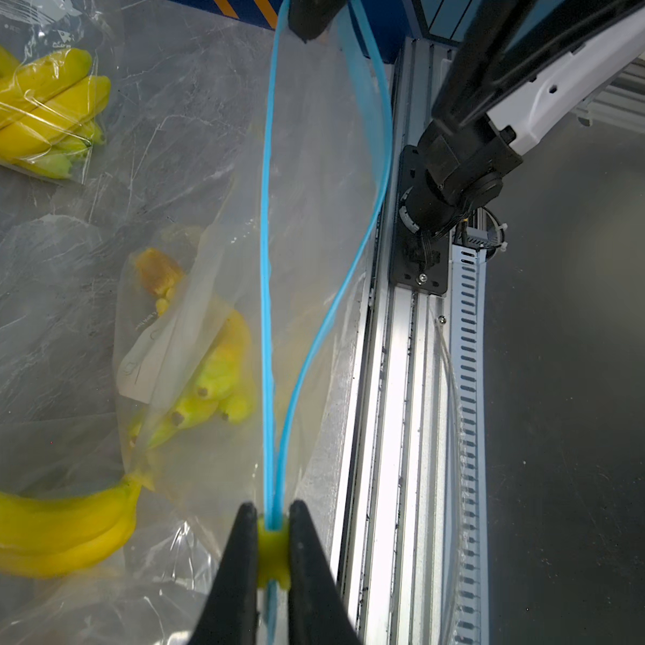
Is the banana at (40, 79) positioned less than 0.2m from the arm's fingertips?
Answer: no
